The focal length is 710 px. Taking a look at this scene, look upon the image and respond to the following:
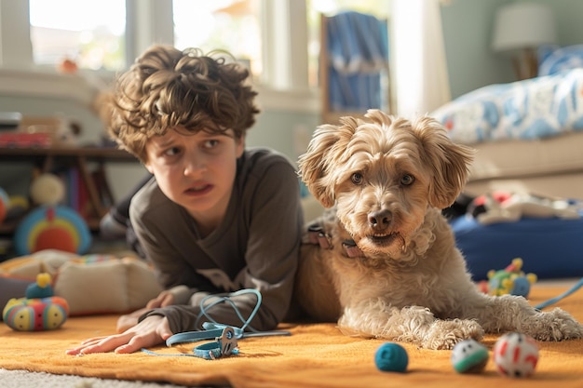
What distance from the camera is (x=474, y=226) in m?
3.37

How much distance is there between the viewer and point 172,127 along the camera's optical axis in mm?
2119

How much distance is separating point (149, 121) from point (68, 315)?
932 mm

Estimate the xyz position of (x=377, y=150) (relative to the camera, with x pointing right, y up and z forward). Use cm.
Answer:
(21, 11, 175)

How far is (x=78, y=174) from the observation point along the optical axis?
15.1ft

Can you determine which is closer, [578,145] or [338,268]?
[338,268]

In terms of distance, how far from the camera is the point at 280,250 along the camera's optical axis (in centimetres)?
218

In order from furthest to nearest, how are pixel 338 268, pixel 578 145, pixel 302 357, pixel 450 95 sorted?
pixel 450 95 → pixel 578 145 → pixel 338 268 → pixel 302 357

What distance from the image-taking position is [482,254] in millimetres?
3340

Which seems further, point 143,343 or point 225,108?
point 225,108

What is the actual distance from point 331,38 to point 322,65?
0.26 metres

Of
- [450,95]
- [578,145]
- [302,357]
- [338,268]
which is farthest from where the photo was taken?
[450,95]

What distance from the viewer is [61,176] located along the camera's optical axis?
179 inches

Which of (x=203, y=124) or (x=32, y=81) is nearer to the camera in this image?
(x=203, y=124)

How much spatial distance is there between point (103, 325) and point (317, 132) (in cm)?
105

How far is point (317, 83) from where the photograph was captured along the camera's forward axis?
6492mm

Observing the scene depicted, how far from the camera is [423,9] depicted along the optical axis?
20.4 ft

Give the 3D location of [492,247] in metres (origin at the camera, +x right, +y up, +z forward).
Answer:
(0.94, -0.25, 3.32)

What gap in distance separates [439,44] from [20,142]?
384cm

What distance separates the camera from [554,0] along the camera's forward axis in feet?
24.1

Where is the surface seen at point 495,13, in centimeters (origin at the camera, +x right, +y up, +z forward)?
(215, 190, 741)

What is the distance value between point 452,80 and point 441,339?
5.99m

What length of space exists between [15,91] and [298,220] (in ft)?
9.63
